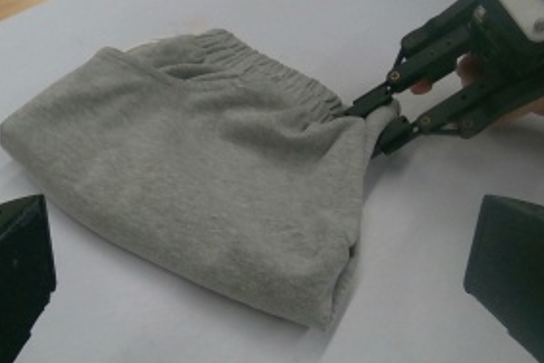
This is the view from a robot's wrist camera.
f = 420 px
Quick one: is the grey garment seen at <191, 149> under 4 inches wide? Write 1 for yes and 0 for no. 0
